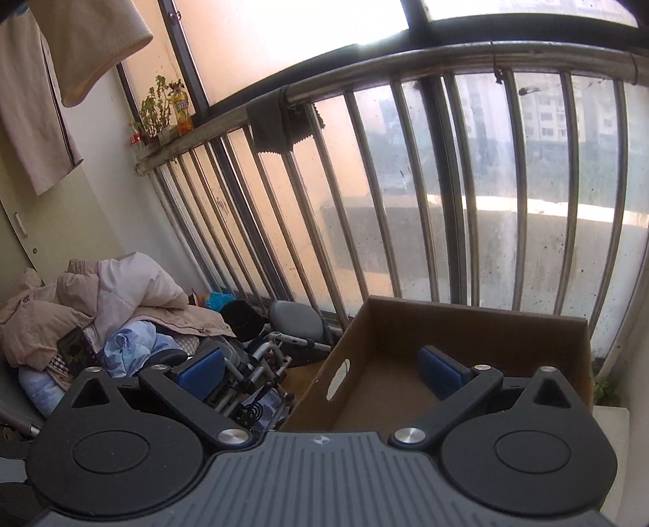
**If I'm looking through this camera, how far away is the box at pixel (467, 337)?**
42.7 cm

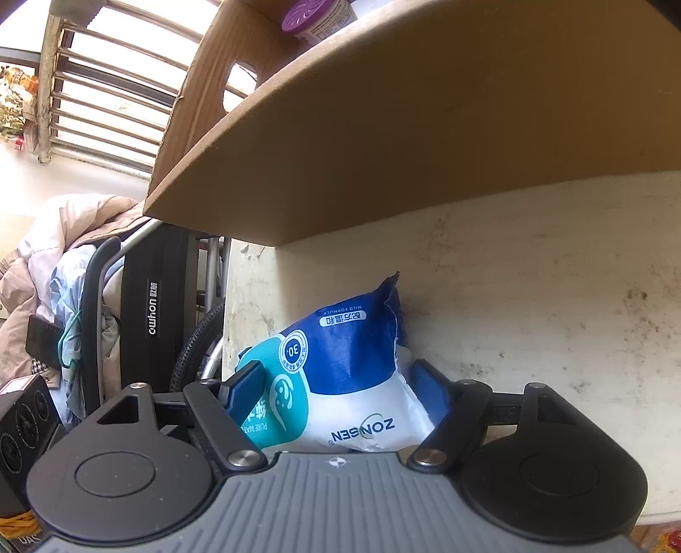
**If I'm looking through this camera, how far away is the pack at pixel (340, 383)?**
10.6 cm

